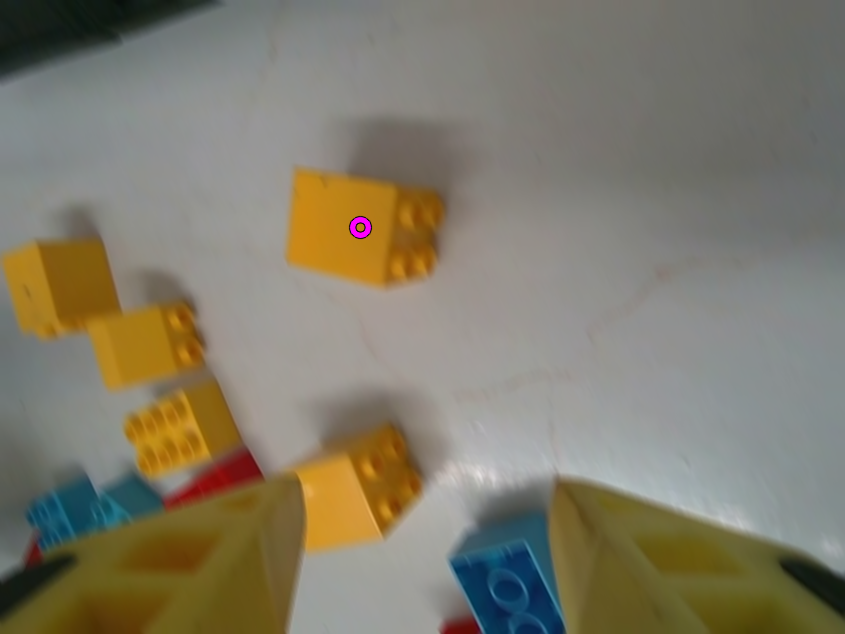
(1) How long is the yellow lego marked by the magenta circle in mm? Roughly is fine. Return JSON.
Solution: {"estimate_mm": 51}
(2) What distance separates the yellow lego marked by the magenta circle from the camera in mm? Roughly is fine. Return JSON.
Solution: {"estimate_mm": 161}
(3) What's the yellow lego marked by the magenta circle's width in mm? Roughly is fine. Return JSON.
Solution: {"estimate_mm": 31}
